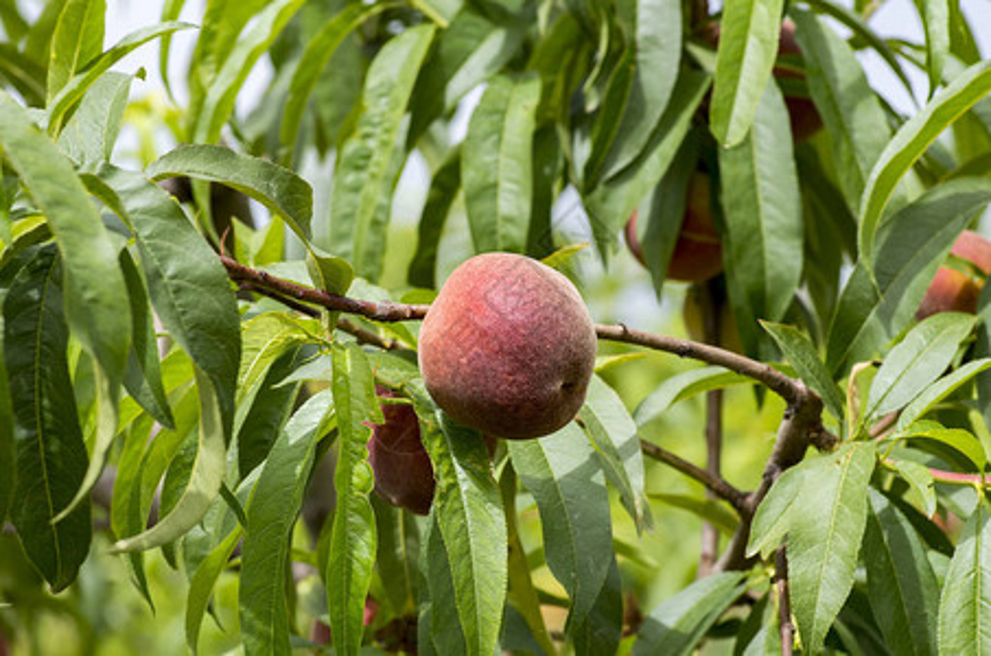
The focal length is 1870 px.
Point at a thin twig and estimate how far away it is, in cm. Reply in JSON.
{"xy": [707, 357], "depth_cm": 72.4}
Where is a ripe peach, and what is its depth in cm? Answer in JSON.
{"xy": [508, 346], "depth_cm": 67.1}
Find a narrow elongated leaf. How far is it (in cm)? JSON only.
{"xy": [178, 283], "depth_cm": 59.0}
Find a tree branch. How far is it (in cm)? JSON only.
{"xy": [698, 475], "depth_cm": 85.9}
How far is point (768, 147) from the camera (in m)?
0.965
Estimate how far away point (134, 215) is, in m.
0.597
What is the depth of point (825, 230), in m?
1.138
